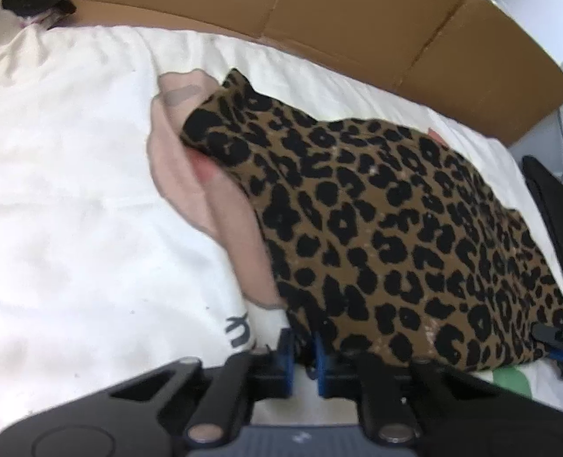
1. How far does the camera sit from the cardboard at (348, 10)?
34.5 centimeters
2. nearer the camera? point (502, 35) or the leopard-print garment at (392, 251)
The leopard-print garment at (392, 251)
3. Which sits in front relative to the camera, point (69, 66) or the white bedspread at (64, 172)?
The white bedspread at (64, 172)
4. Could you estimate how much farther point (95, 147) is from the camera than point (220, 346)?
3.9 centimeters
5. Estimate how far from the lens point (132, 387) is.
7.3 centimeters
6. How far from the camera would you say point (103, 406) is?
5.9 centimeters
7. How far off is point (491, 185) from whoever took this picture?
35.8 centimeters
